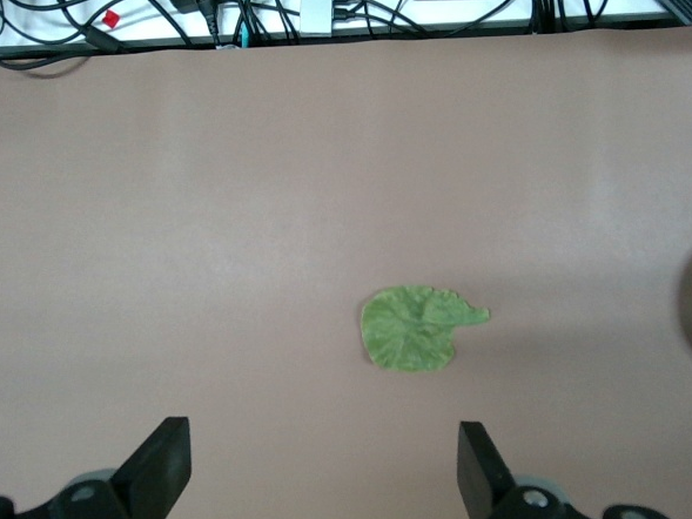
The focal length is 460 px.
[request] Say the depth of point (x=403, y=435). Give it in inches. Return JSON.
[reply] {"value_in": 21}
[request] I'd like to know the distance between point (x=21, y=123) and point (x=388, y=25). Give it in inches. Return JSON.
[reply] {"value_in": 18}
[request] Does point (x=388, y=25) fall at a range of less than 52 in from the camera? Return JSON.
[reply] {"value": true}
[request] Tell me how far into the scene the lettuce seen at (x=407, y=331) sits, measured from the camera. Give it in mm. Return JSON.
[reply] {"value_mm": 538}
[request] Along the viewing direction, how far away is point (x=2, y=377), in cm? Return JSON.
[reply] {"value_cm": 56}
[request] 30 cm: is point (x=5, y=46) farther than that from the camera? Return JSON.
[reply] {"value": true}
